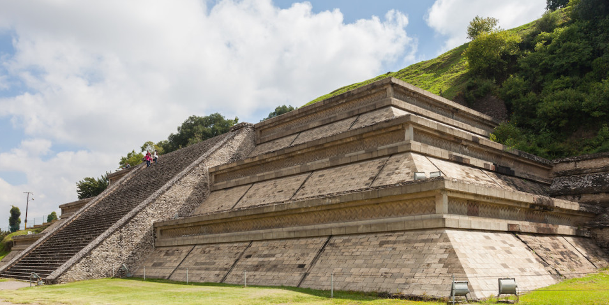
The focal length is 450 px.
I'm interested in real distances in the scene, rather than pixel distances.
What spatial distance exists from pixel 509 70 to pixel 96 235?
83.9 ft

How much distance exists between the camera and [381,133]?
651 inches

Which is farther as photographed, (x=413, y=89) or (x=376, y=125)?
(x=413, y=89)

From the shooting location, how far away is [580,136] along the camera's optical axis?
21.7 meters

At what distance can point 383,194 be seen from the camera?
41.3 feet

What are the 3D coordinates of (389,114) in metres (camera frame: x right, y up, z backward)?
(3.48, 1.56, -18.47)

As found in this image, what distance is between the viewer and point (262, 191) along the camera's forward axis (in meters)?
19.9

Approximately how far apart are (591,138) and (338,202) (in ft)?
48.6

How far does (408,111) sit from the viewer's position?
19.6 m

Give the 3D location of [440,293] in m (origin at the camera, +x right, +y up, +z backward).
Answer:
(2.96, -3.07, -9.68)

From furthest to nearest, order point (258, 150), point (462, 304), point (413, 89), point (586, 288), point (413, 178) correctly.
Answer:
point (258, 150) > point (413, 89) > point (413, 178) > point (586, 288) > point (462, 304)

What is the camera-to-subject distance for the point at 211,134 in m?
51.6

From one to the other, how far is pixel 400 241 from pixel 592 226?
9338 millimetres

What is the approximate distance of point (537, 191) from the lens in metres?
18.3

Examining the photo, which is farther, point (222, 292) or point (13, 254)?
point (13, 254)

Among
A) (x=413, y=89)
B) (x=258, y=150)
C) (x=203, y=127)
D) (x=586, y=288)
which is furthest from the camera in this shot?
(x=203, y=127)

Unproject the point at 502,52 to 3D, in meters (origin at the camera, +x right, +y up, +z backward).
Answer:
(12.79, 6.44, -28.91)

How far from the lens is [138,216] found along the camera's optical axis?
20861mm

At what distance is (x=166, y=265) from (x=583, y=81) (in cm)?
2236

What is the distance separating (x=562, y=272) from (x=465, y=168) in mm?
4779

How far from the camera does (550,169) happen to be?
20.2 m

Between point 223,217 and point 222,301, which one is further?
point 223,217

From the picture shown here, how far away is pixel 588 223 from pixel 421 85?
23.6 meters
